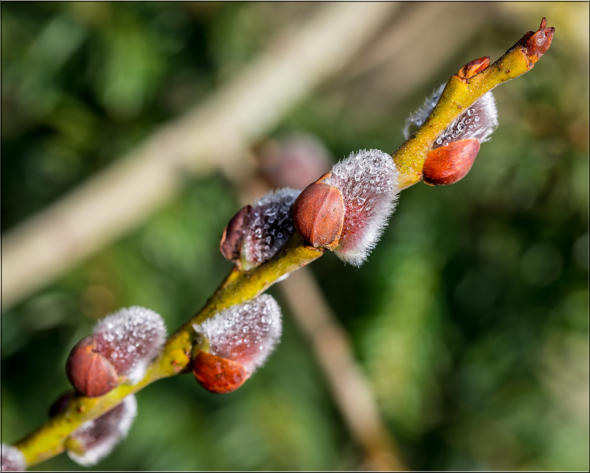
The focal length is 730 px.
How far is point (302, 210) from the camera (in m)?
0.085
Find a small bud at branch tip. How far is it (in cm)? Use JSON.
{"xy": [539, 42], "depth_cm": 8.3}
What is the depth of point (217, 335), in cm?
9.4
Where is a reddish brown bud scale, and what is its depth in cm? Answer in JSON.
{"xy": [319, 213], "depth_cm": 8.5}
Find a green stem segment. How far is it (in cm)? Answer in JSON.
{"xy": [287, 253], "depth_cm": 9.2}
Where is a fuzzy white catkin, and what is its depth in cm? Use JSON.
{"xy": [364, 201], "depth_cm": 8.9}
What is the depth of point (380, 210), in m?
0.089
